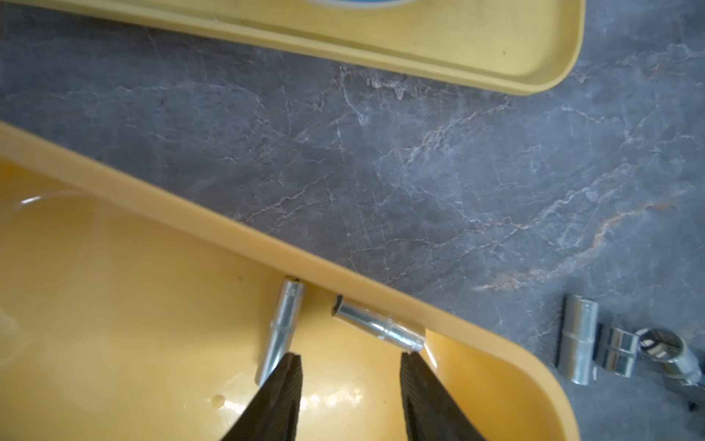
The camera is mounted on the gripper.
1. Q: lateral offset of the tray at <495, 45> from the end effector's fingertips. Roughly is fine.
Close to 0.08 meters right.
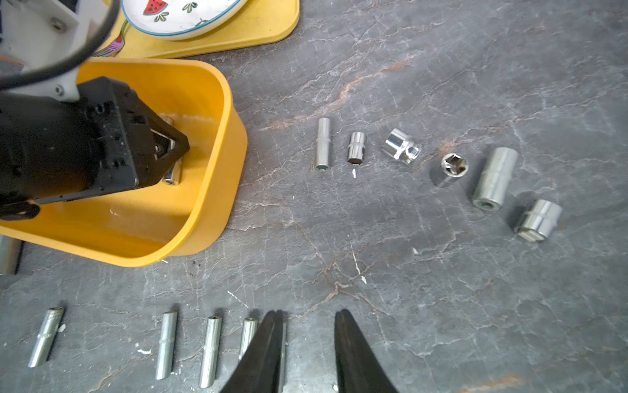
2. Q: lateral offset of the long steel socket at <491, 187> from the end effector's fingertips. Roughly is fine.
Close to 0.14 meters right.
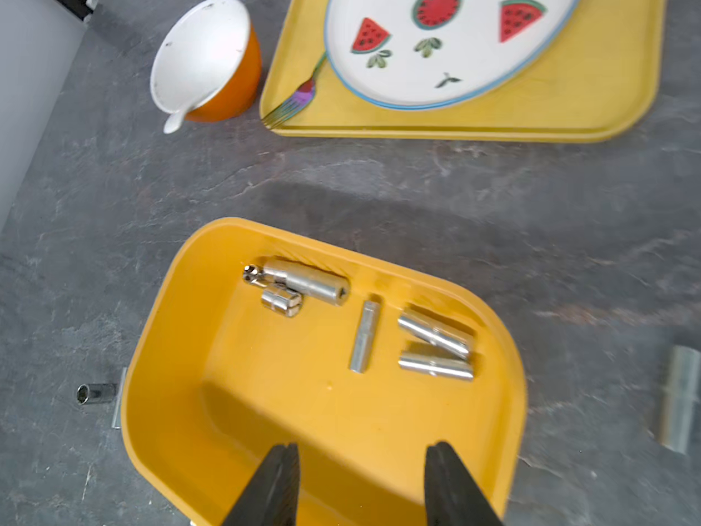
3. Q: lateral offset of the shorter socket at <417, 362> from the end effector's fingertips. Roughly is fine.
Close to 0.03 meters right.
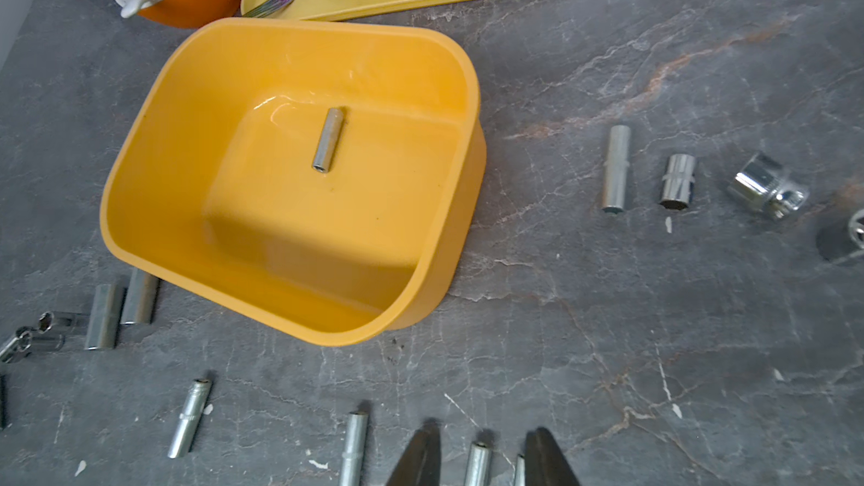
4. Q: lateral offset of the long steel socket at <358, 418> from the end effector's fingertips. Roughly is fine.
Close to 0.07 meters left.
